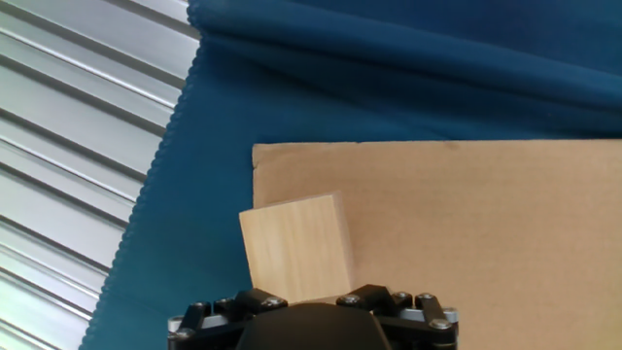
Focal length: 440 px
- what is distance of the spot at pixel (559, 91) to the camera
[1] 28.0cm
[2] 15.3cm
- 1
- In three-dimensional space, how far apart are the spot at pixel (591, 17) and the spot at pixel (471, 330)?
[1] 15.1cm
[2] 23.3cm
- 2
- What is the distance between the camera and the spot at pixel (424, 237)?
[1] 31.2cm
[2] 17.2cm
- 1
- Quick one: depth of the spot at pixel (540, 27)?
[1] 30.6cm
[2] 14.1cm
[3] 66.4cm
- 1
